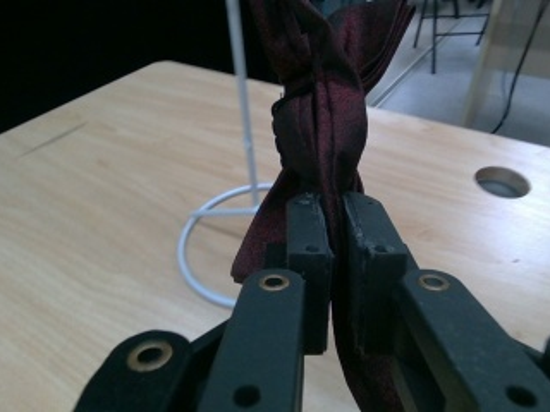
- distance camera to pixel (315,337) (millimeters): 81
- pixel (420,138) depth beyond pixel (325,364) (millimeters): 175
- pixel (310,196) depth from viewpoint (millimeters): 111
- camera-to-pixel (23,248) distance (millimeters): 331
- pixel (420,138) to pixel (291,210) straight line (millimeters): 353
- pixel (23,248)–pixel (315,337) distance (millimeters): 335
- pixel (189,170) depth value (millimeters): 394
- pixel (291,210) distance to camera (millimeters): 98
